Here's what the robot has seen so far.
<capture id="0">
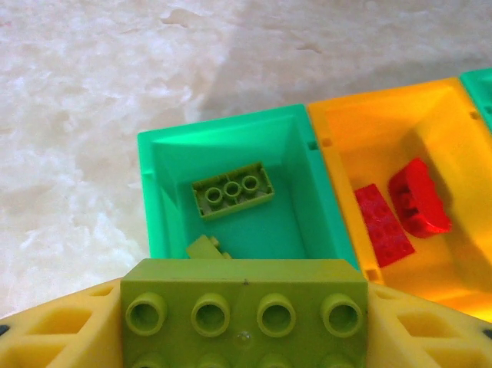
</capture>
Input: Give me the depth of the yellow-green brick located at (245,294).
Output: 8 cm
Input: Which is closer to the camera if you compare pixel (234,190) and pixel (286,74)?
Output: Pixel (234,190)
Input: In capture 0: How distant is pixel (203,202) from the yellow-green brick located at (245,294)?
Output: 18 cm
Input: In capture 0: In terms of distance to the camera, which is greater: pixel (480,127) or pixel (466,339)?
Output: Pixel (480,127)
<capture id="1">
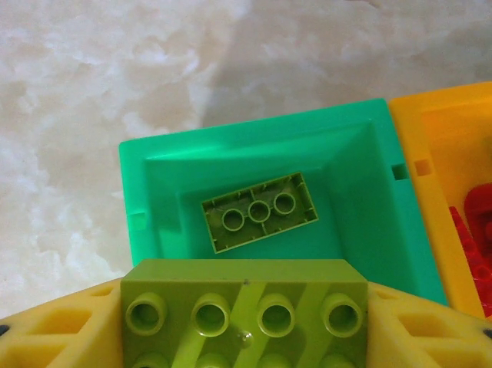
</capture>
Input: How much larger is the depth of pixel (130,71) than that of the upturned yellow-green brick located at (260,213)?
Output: 4 cm
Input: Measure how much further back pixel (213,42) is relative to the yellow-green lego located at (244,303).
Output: 15 cm
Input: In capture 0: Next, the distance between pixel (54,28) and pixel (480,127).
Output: 43 cm
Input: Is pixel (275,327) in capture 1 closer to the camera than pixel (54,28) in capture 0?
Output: Yes
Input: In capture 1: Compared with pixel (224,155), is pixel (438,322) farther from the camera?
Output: No
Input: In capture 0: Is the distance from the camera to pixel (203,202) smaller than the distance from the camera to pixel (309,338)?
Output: No
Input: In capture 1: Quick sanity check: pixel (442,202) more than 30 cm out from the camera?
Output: No
